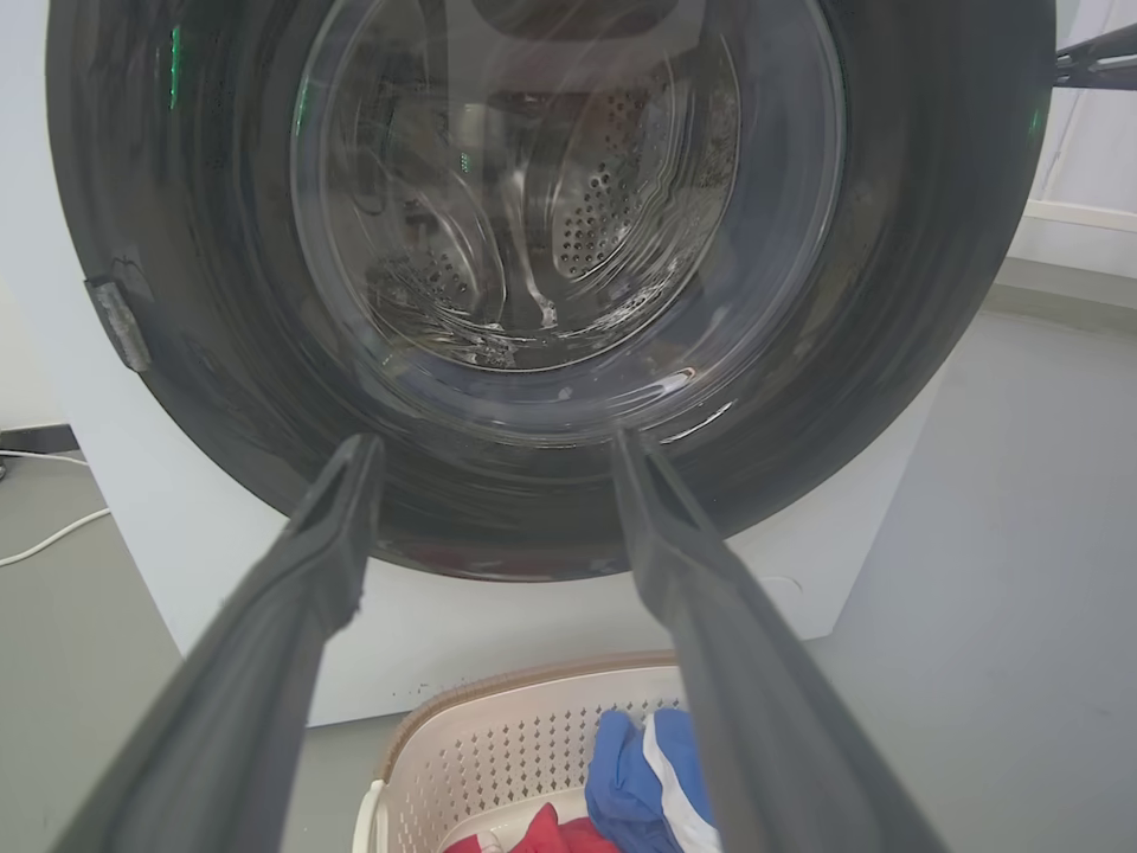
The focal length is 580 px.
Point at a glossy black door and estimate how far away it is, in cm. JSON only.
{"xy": [160, 236], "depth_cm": 27.0}
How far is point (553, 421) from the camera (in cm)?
40.7
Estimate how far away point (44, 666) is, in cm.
62.3
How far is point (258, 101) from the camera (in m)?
0.267
